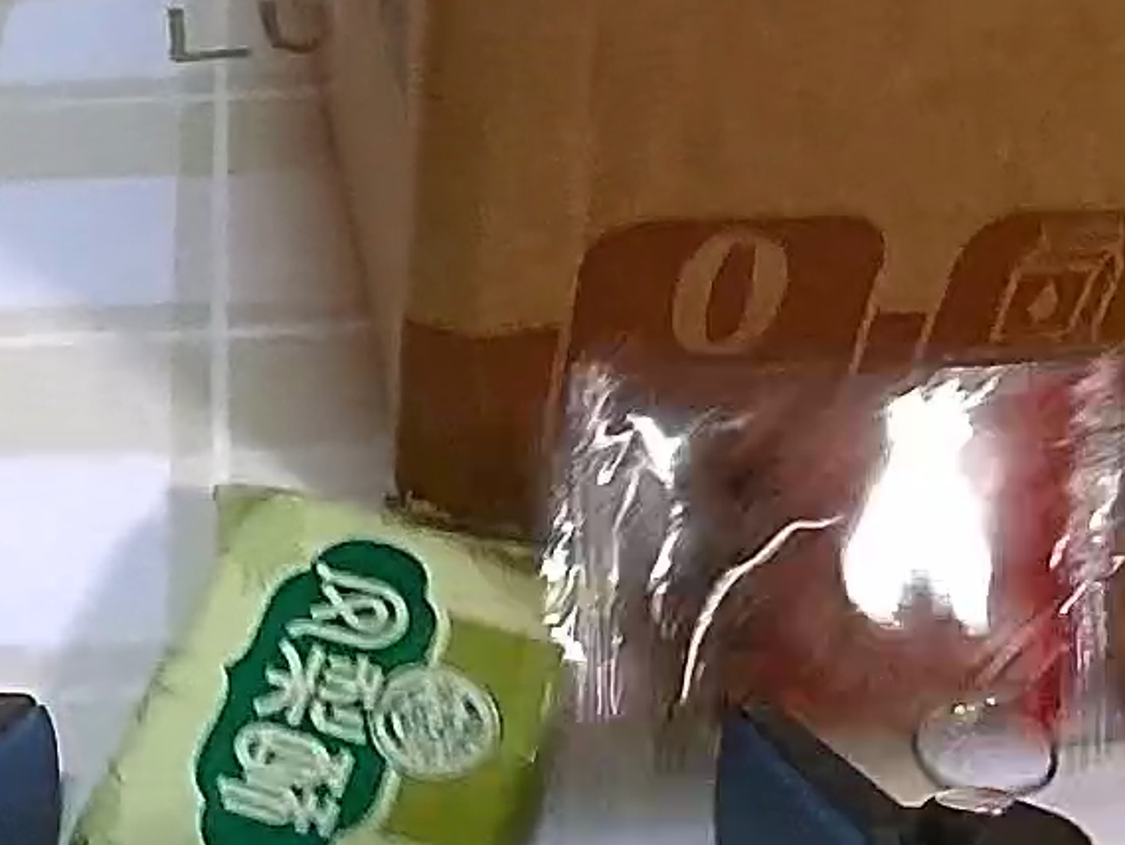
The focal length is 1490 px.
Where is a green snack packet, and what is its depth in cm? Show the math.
Location: (301, 836)
Endpoints: (130, 730), (523, 839)
Apparent size = sqrt((523 - 130)^2 + (839 - 730)^2) = 408 px
True size ≈ 4.1 cm
Depth = focal length * true size / apparent size = 1490 * 4.1 / 408 = 15.0 cm
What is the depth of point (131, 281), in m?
0.22
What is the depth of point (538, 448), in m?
0.17
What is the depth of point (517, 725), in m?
0.15
